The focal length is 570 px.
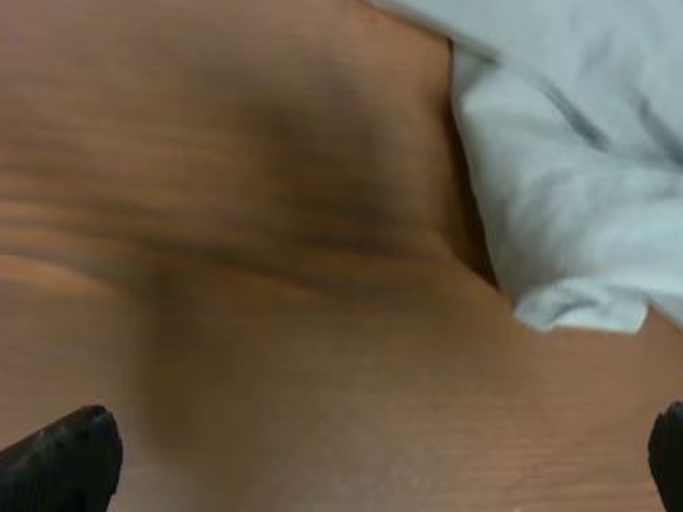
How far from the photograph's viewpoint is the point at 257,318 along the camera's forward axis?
22.1 centimetres

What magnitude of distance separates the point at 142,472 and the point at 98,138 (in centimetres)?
12.8

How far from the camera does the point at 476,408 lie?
22.1 cm

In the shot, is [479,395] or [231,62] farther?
[231,62]

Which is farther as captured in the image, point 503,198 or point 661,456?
point 503,198

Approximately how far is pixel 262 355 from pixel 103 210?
0.083 meters

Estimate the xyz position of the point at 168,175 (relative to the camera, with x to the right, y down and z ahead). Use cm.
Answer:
(-6.9, -3.2, 23.3)

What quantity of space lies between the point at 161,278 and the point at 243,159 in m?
0.058

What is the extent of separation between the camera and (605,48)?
10.88 inches

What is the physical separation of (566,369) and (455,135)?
11.4 cm

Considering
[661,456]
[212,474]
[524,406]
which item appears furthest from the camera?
[524,406]

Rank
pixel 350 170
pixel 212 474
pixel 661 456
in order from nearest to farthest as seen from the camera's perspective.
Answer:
pixel 661 456 < pixel 212 474 < pixel 350 170

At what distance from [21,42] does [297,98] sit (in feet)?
0.377

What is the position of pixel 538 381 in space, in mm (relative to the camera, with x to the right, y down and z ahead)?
(81, 51, 227)

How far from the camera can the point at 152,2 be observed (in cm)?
25.5

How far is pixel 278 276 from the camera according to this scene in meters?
0.227

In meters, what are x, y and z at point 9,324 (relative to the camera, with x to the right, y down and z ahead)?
(-0.116, 0.024, 0.210)

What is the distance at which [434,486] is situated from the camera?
211 millimetres

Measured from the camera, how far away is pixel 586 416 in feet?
0.740

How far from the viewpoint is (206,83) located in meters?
0.247

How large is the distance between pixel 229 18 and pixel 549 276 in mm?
180

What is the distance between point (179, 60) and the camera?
0.815 ft
